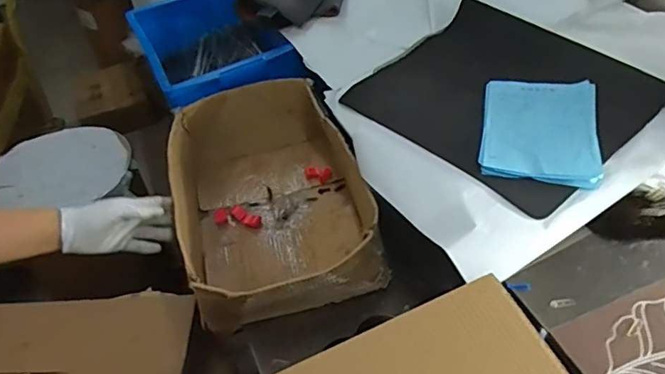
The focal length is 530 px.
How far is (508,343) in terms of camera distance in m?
0.543

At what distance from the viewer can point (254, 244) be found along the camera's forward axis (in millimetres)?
872

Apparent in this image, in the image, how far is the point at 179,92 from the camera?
0.994 meters

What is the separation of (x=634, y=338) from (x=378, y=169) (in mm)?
372

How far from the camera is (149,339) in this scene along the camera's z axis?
2.959 ft

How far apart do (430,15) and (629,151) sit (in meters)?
0.458

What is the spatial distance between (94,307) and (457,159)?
68.2 cm

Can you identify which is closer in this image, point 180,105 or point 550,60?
point 550,60

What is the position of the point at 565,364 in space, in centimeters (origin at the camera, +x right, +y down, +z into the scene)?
(23.4, 17.8, 53.5)

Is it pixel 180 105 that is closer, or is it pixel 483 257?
pixel 483 257

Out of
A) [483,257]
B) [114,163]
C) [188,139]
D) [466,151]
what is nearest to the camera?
[483,257]

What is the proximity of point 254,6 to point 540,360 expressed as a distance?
856 millimetres

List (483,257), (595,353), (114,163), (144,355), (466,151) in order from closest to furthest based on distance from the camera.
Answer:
(595,353), (483,257), (466,151), (144,355), (114,163)

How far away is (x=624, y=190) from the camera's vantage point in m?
0.670

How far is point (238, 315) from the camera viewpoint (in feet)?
2.417

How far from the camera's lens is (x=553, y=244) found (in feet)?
2.092

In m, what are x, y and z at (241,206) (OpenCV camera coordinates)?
(-0.159, 0.034, 0.932)

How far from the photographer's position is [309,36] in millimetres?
1047

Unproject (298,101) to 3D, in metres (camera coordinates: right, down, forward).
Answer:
(-0.067, -0.168, 1.045)

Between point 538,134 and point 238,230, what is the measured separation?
498 millimetres

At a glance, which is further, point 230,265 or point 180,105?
point 180,105

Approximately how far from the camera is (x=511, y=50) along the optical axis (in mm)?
859

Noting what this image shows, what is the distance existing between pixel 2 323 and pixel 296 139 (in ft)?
2.088
